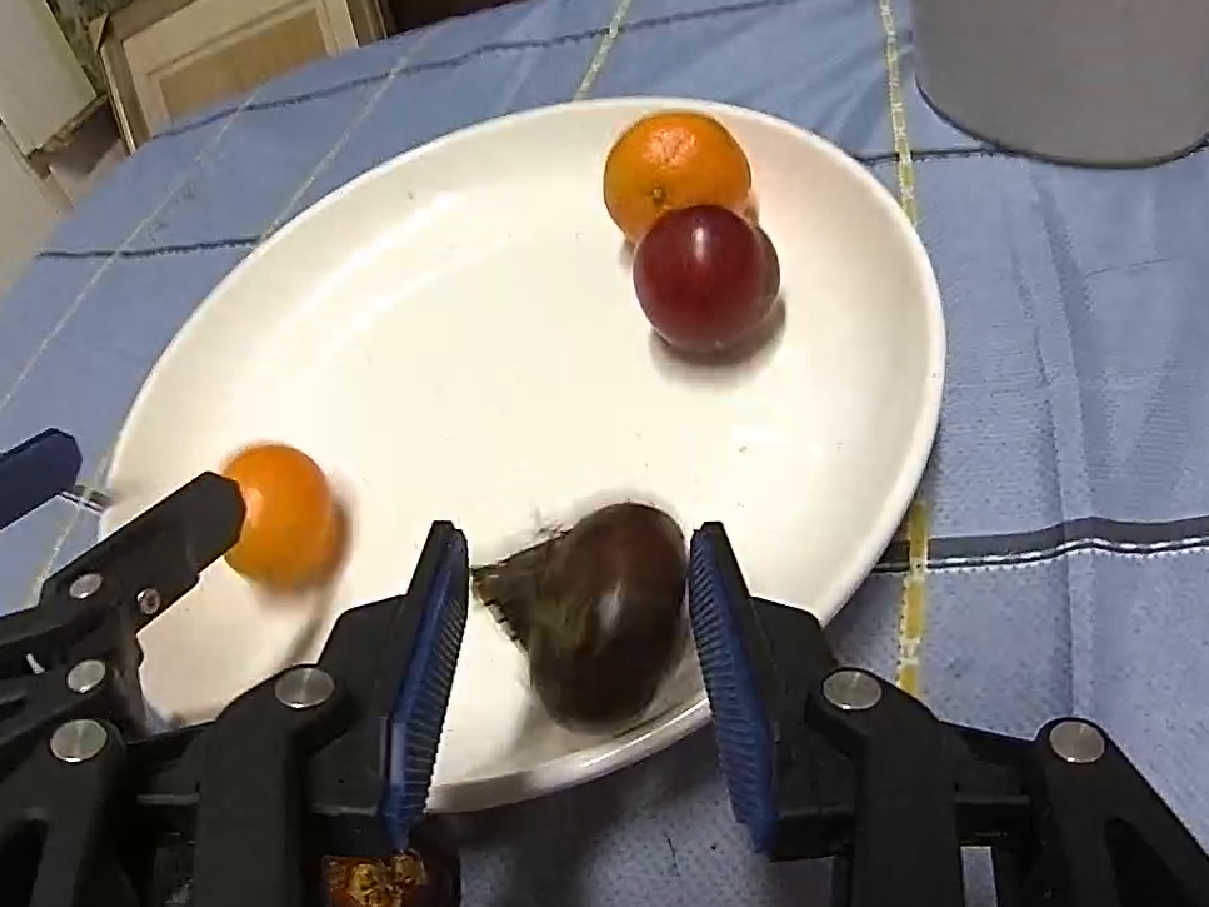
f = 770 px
the red fruit at (708, 284) grasp width (mm): 39
3D distance between the bright orange at (291, 538) and the large orange at (673, 160) (mm): 153
farther from lens, the large orange at (673, 160) or the red fruit at (708, 284): large orange
the bright orange at (291, 538) depth estimate (mm): 192
